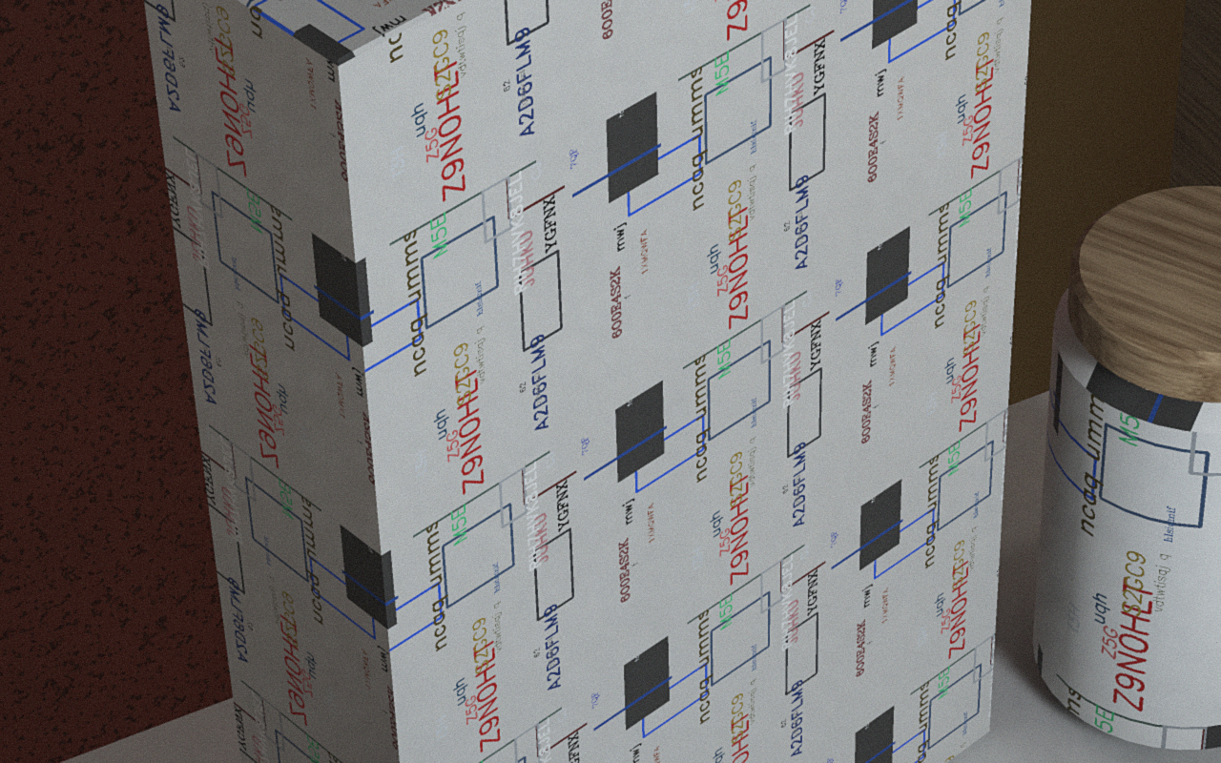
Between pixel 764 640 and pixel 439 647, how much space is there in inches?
4.35

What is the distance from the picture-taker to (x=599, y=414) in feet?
2.503

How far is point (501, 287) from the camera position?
0.721 metres

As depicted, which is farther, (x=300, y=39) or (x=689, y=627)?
(x=689, y=627)

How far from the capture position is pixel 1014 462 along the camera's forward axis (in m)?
1.022

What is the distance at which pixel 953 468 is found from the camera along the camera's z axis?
34.27 inches

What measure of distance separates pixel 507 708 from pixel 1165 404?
0.178 m

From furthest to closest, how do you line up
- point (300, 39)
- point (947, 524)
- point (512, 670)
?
1. point (947, 524)
2. point (512, 670)
3. point (300, 39)

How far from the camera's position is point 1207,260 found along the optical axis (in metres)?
0.879

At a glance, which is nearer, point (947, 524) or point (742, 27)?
point (742, 27)

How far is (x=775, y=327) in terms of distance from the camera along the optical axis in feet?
2.598

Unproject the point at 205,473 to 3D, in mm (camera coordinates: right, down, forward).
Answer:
(-83, 19, 778)

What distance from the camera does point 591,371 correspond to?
0.754m

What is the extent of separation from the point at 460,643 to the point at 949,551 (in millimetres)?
164

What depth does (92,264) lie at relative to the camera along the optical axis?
1.155m

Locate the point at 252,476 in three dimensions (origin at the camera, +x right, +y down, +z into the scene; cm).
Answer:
(-7.2, 1.9, 76.2)

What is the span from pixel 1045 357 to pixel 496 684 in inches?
44.25

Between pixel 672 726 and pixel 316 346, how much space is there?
165 mm

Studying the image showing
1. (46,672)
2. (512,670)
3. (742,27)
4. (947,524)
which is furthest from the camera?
(46,672)

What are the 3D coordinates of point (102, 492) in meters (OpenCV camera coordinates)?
(-0.163, 0.036, 1.212)

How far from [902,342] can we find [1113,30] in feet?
3.245

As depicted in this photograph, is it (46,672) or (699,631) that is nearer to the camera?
(699,631)

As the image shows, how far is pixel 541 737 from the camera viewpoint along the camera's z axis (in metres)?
0.804
